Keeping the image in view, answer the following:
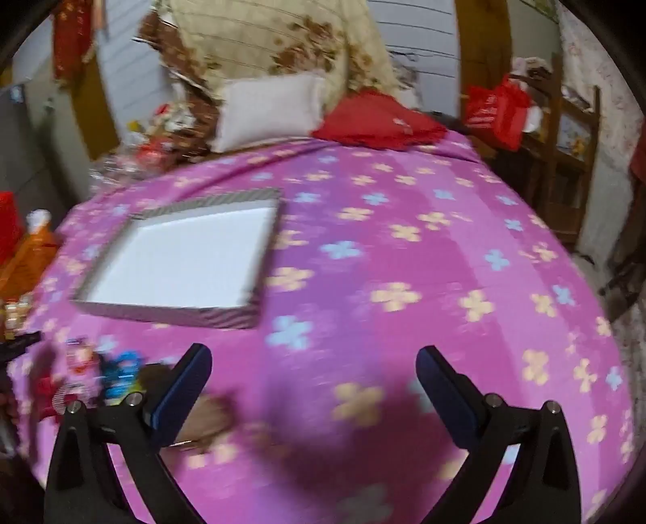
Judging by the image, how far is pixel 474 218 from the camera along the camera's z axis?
0.26 metres

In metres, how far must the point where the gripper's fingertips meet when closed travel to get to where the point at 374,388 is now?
0.07

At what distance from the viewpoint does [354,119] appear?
453 mm

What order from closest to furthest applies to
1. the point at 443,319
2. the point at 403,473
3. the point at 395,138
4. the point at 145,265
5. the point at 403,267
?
the point at 403,473 < the point at 443,319 < the point at 403,267 < the point at 145,265 < the point at 395,138

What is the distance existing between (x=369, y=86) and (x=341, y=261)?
2.006 ft

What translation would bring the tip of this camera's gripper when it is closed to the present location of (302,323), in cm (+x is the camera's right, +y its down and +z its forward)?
(-0.9, 0.2, 6.8)

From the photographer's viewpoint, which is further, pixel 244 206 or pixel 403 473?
pixel 244 206

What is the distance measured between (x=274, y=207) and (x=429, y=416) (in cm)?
26.1

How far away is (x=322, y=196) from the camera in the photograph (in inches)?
11.52

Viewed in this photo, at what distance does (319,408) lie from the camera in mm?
156

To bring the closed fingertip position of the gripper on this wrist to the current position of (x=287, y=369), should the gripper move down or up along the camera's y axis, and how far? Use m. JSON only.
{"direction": "down", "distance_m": 0.033}

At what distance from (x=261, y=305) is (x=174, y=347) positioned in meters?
0.09

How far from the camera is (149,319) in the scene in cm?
20.3

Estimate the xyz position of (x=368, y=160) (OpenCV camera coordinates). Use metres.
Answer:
(0.086, -0.177, 0.342)

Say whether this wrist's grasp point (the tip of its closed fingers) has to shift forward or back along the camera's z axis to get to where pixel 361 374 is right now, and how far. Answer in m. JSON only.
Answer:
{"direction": "forward", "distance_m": 0.039}

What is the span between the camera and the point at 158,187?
1.215 feet

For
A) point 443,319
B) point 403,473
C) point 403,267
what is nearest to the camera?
point 403,473

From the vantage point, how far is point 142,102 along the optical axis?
2.244 feet

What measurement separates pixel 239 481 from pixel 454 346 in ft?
0.64

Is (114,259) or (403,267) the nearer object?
(403,267)

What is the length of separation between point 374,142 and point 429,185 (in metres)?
0.15

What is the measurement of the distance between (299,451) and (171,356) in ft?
0.44

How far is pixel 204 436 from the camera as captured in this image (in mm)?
143

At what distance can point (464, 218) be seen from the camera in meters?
0.26

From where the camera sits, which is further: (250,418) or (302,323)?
(302,323)

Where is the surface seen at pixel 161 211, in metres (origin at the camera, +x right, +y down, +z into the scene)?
(-0.213, -0.092, 0.295)

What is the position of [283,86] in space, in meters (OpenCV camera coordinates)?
(-0.079, -0.523, 0.531)
